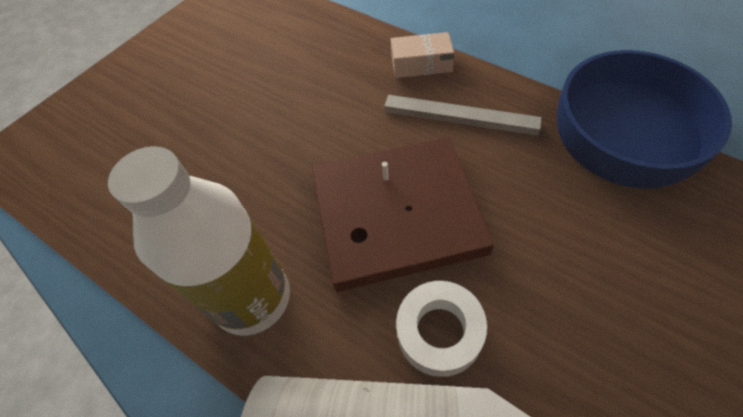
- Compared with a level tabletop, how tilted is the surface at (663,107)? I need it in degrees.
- ~0°.
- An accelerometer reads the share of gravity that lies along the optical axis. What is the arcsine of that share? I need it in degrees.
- ~59°.
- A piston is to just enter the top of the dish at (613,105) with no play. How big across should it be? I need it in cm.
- ~12.2 cm.
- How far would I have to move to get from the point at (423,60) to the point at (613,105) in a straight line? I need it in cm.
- ~17.7 cm.
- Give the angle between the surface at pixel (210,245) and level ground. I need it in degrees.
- ~64°.
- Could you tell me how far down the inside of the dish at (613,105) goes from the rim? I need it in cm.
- ~3.1 cm.
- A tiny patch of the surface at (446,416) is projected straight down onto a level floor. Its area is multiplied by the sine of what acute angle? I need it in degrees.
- ~65°.
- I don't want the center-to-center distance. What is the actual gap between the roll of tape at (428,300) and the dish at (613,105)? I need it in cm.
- ~15.2 cm.
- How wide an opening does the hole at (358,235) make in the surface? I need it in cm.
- ~1.3 cm.
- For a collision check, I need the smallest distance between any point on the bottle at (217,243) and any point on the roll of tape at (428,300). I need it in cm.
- ~8.1 cm.
